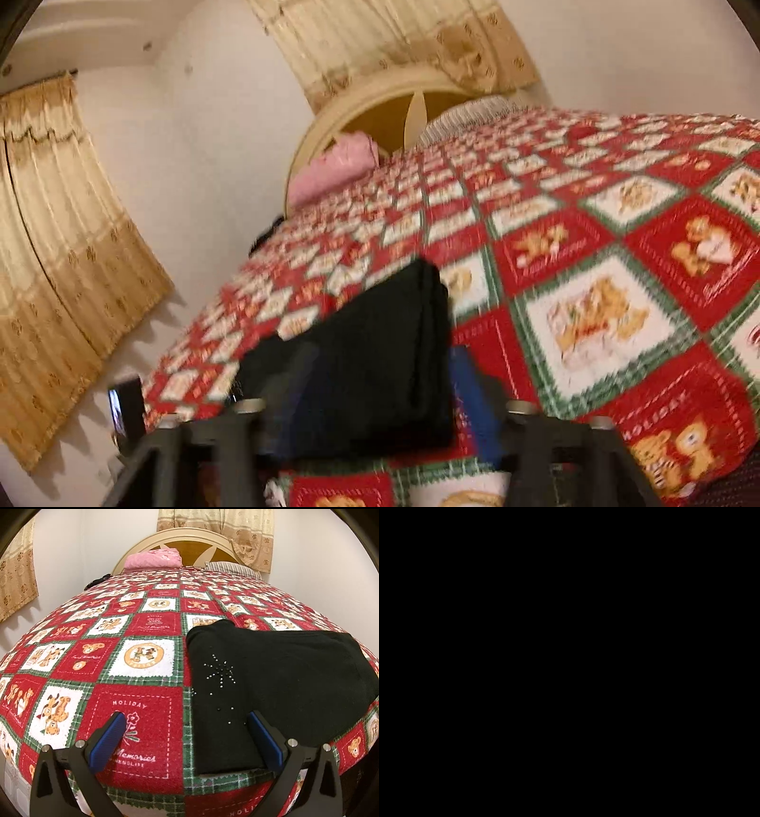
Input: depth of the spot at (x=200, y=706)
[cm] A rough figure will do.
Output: About 12 centimetres
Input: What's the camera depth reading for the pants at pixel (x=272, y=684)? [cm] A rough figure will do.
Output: About 12 centimetres
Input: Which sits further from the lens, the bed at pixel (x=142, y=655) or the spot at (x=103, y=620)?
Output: The spot at (x=103, y=620)
